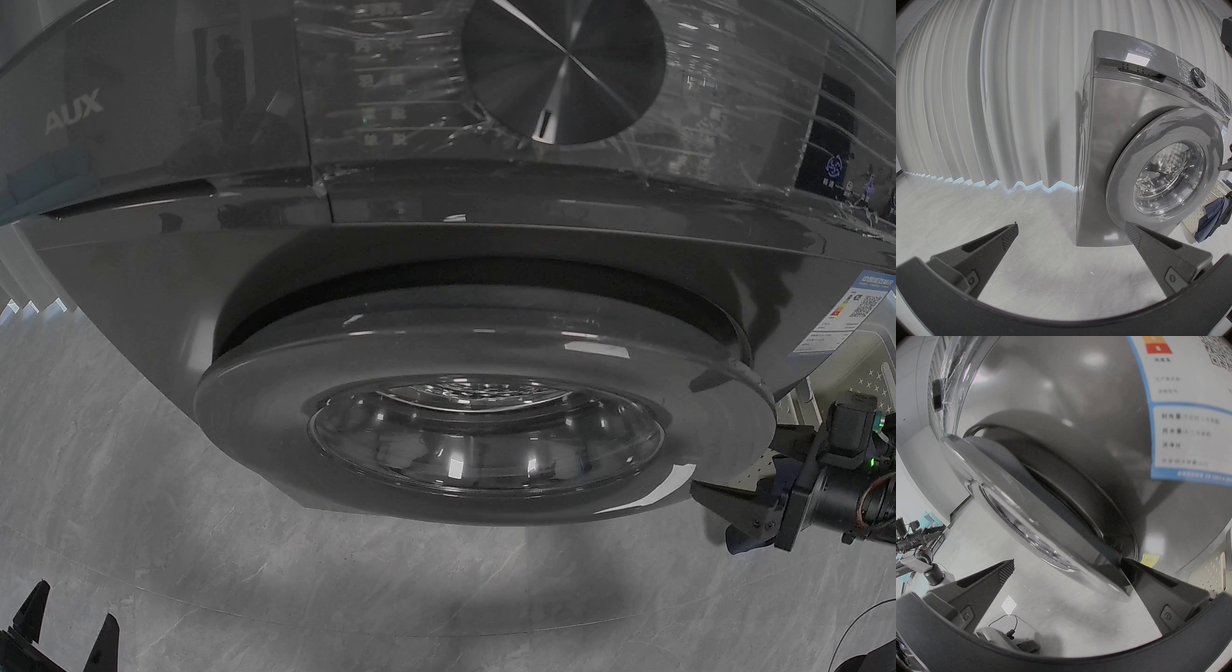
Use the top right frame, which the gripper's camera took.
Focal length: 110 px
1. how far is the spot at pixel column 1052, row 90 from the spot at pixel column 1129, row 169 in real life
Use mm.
667 mm.
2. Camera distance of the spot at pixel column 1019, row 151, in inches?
33.6 in.
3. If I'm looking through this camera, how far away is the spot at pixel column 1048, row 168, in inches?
35.1 in.
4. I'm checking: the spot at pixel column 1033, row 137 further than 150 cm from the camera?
No.
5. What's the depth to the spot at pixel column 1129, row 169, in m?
0.264 m.
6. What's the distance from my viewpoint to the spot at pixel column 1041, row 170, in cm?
94.2 cm.
